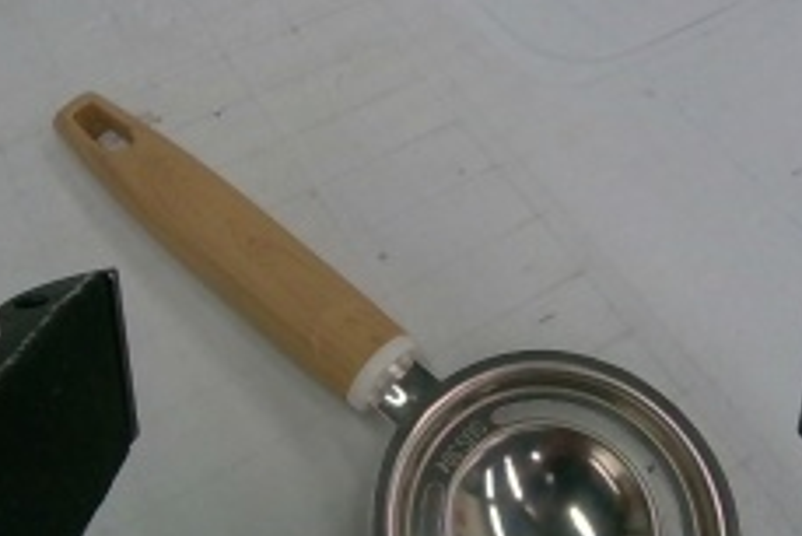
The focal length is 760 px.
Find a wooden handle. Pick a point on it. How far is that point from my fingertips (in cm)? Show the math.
Where the fingertips would meet: pixel (444, 313), depth: about 11.2 cm
Wooden handle: pixel (232, 243), depth: about 18.0 cm
Ahead = object depth - fingertip depth = 18.0 - 11.2 = 6.8 cm
Right of the fingertips: about -4.5 cm
Down from the fingertips: about -1.3 cm
Distance = sqrt(ahead^2 + right^2 + down^2) = sqrt(6.8^2 + (-4.5)^2 + (-1.3)^2) = 8.3 cm
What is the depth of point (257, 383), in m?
0.180
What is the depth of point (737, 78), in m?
0.229
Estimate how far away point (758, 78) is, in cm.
22.8
